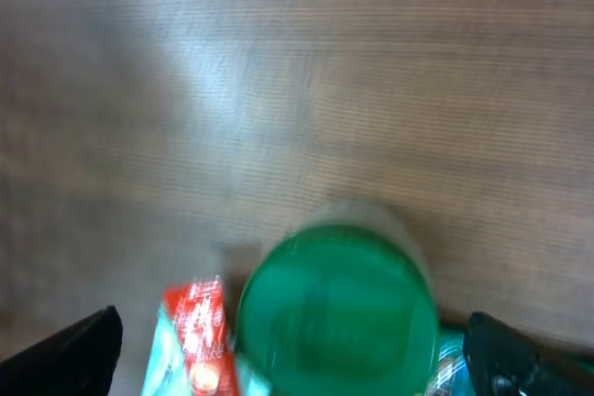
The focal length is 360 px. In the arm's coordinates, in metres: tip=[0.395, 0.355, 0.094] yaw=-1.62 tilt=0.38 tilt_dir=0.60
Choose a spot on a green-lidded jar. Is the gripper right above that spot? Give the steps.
Green-lidded jar: at (338, 318)
Where the gripper would land: (308, 295)
Offset right in the image ≈ 0.010 m
Offset up in the image ≈ -0.006 m
Image right, in the arm's axes = (cos(yaw), sin(yaw)) = (cos(-1.62), sin(-1.62)) = (-0.049, -0.999)
Image up, in the arm's axes = (-sin(yaw), cos(yaw)) = (0.999, -0.049)
Move = offset right × image right + offset up × image up = 0.010 × (-0.049, -0.999) + (-0.006) × (0.999, -0.049) = (-0.006, -0.010) m
Target = tip + move = (0.395, 0.355) + (-0.006, -0.010) = (0.389, 0.345) m
Distance to move = √((-0.006)² + (-0.010)²) = 0.012 m
Lined up (within 0.02 m)? 0.012 < 0.02, so yes
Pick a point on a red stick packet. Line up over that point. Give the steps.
Red stick packet: at (194, 300)
Where the gripper would land: (308, 295)
Offset right in the image ≈ -0.073 m
Offset up in the image ≈ -0.034 m
Image right, in the arm's axes = (cos(yaw), sin(yaw)) = (cos(-1.62), sin(-1.62)) = (-0.049, -0.999)
Image up, in the arm's axes = (-sin(yaw), cos(yaw)) = (0.999, -0.049)
Move = offset right × image right + offset up × image up = -0.073 × (-0.049, -0.999) + (-0.034) × (0.999, -0.049) = (-0.030, 0.075) m
Target = tip + move = (0.395, 0.355) + (-0.030, 0.075) = (0.365, 0.430) m
Distance to move = √((-0.030)² + 0.075²) = 0.081 m
Lined up before the move (within 0.02 m)? 0.081 ≥ 0.02, so no
